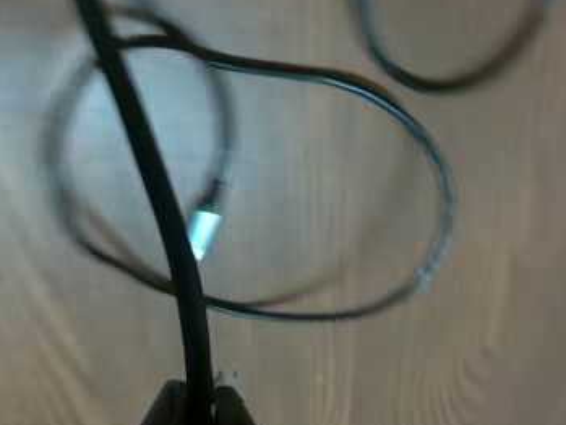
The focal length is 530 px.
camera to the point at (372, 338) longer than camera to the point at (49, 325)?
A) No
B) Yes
B

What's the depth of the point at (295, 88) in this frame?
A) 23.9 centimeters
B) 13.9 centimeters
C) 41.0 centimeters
A

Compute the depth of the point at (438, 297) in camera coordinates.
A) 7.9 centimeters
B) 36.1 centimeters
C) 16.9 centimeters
B

